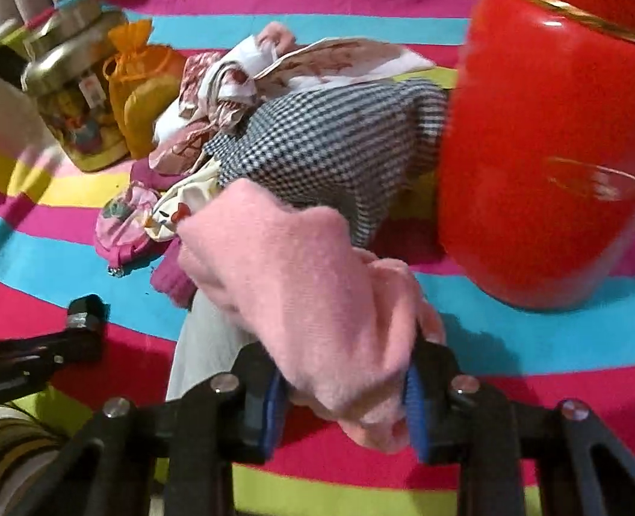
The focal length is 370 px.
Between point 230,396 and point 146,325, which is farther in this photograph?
point 146,325

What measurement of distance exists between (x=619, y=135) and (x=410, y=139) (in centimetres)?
11.0

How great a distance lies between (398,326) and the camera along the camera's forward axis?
9.7cm

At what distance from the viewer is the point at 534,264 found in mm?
162

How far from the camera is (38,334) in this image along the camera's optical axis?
0.835 feet

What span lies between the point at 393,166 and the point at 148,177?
22.5cm

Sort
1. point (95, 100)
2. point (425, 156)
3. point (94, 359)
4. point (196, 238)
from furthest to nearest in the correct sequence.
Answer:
point (95, 100) → point (94, 359) → point (425, 156) → point (196, 238)

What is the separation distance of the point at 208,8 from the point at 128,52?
27.4cm

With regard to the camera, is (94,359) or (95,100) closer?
(94,359)

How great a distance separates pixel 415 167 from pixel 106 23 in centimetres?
32.6

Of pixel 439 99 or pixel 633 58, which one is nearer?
pixel 633 58

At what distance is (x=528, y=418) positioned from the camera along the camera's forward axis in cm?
7.1

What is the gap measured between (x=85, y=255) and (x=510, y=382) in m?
0.345

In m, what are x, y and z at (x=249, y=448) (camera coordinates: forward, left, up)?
(0.071, 0.015, -0.041)

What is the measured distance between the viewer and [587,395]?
0.164 metres

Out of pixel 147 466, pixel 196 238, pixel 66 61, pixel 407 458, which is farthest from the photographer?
pixel 66 61

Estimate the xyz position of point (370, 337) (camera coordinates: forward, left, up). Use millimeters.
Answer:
(93, -13, -20)

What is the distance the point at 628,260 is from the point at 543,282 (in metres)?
0.107

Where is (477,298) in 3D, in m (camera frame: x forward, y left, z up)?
(0.213, -0.098, -0.026)

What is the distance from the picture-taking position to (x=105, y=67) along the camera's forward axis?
0.267 meters

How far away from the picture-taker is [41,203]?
0.350 m

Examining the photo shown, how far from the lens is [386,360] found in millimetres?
92

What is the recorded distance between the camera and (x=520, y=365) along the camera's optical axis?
18.6cm
